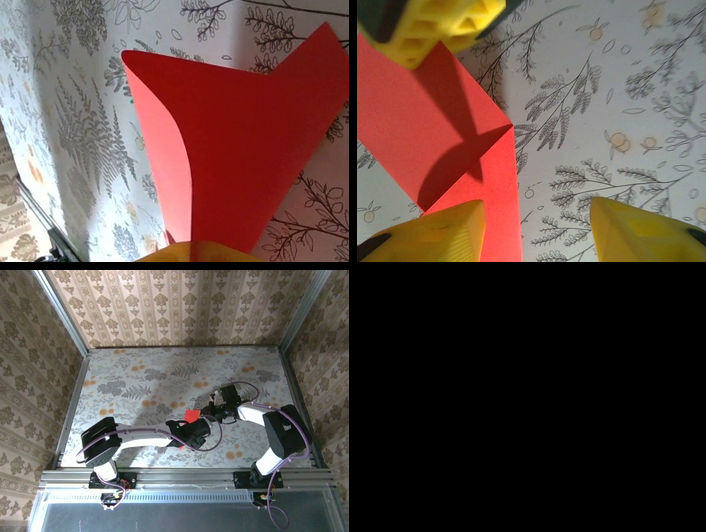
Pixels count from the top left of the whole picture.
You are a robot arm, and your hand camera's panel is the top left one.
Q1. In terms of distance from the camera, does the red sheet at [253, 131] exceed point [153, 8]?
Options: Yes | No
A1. No

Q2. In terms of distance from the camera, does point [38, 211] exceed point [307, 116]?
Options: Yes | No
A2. Yes

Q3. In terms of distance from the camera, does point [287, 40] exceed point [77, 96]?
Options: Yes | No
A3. No

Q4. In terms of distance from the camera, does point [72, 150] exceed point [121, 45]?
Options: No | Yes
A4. Yes

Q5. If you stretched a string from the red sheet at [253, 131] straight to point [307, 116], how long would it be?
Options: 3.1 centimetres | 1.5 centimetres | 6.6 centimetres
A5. 1.5 centimetres

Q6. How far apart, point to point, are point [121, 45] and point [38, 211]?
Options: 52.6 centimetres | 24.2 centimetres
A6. 52.6 centimetres

